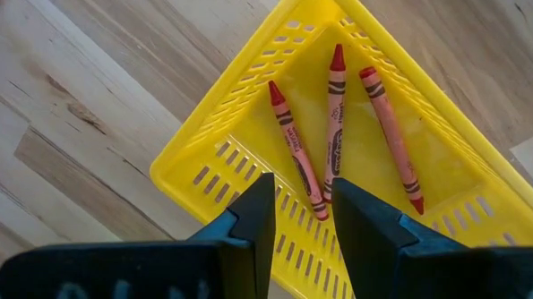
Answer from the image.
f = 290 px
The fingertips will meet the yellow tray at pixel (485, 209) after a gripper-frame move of 9.6 cm right, 3.2 cm down and 3.3 cm forward.
